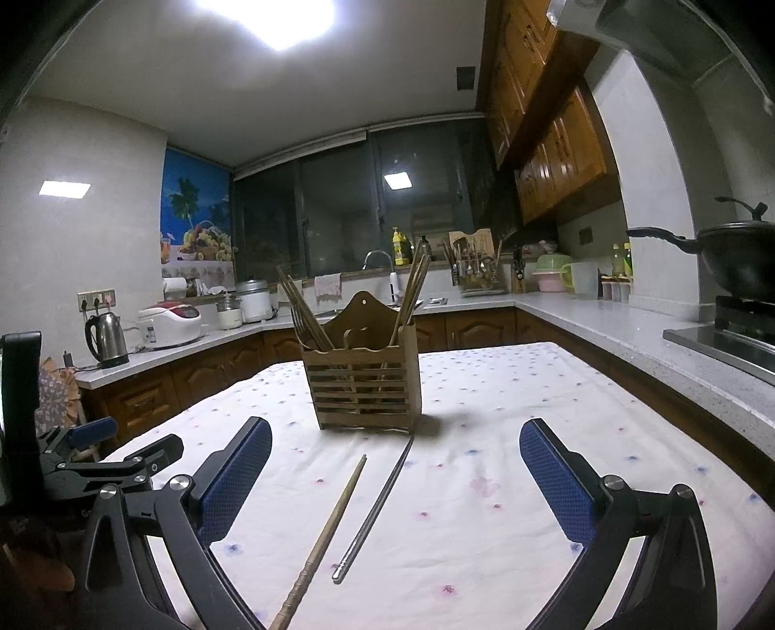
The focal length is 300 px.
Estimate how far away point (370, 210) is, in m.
2.156
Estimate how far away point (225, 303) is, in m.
1.676
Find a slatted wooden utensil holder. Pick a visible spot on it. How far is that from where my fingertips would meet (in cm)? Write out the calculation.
Where the fingertips would meet: pixel (396, 415), depth ≈ 12.9 cm
Slatted wooden utensil holder: pixel (362, 385), depth ≈ 37.6 cm
Forward = object depth - fingertip depth = 37.6 - 12.9 = 24.7 cm
Right of the fingertips ≈ -4.2 cm
Down from the fingertips ≈ 3.1 cm
Distance = √(forward² + right² + down²) = √(24.7² + (-4.2)² + 3.1²) = 25.2 cm
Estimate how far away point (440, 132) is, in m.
1.942
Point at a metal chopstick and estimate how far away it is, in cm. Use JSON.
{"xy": [345, 563], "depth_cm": 16.8}
